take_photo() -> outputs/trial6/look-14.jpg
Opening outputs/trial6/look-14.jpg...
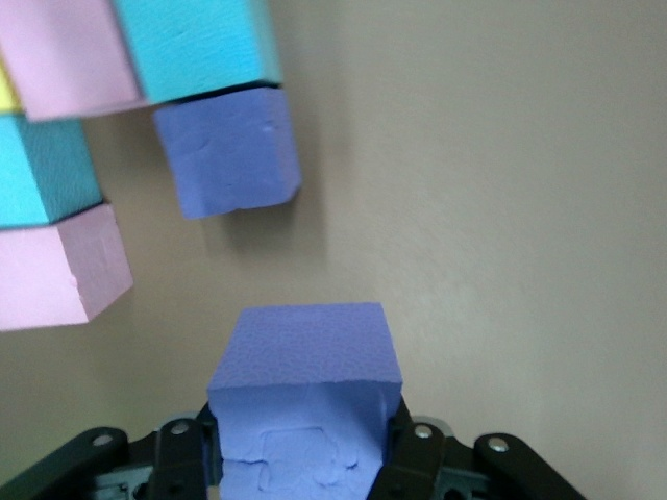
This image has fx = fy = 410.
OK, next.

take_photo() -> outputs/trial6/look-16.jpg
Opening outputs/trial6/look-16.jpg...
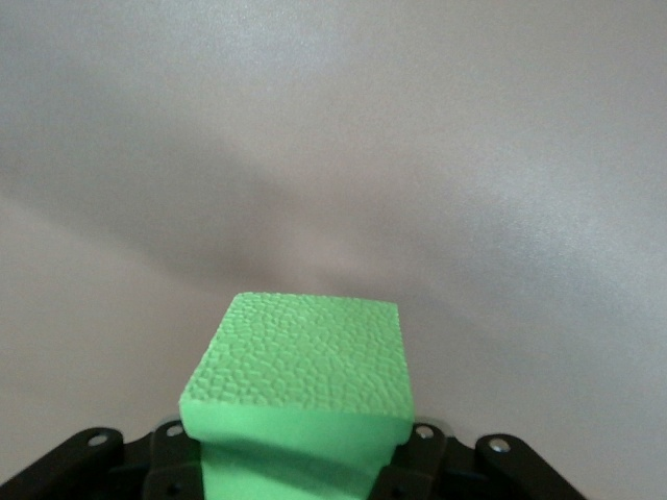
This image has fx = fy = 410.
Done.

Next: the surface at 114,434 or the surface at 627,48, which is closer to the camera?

The surface at 114,434

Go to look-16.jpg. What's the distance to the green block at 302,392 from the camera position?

About 0.108 metres

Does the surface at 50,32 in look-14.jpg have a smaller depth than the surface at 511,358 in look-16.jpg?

Yep

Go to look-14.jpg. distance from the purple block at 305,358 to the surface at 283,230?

About 0.158 metres

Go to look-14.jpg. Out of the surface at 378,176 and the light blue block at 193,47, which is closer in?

The light blue block at 193,47

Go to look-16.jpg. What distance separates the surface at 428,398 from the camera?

About 0.283 metres

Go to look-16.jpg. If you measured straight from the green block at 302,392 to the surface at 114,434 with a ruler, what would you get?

About 0.054 metres

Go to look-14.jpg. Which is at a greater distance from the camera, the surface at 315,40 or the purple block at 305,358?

The surface at 315,40

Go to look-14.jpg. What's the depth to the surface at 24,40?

About 0.189 metres

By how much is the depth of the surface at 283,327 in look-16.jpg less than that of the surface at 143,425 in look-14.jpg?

0.207 metres

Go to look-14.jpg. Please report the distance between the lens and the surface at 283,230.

About 0.281 metres

